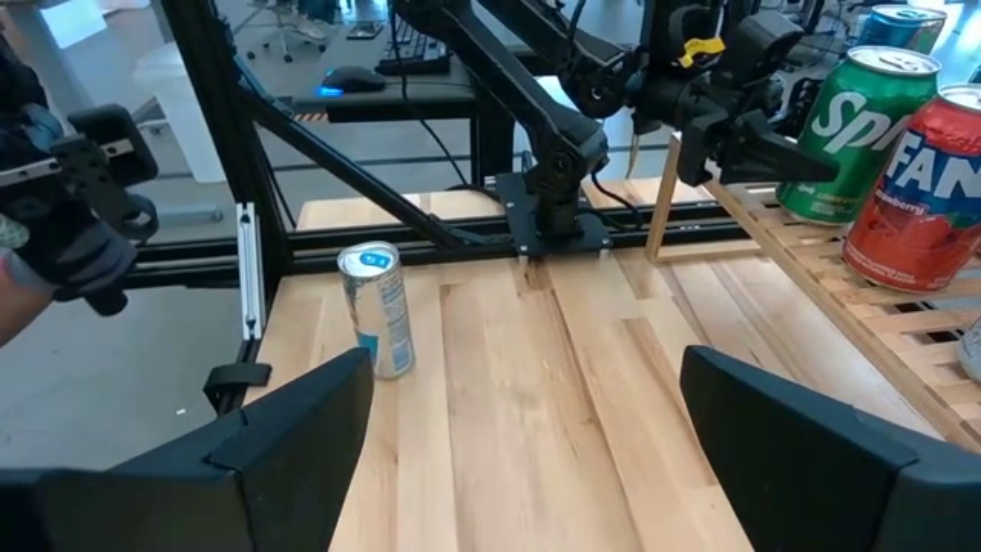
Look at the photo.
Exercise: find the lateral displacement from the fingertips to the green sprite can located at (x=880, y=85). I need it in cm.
right by 25.5 cm

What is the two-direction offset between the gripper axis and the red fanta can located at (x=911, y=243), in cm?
right by 26.1 cm / down by 3.3 cm

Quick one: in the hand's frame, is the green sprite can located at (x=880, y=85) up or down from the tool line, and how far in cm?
up by 6.2 cm

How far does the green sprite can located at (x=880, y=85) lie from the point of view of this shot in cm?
33.1 cm

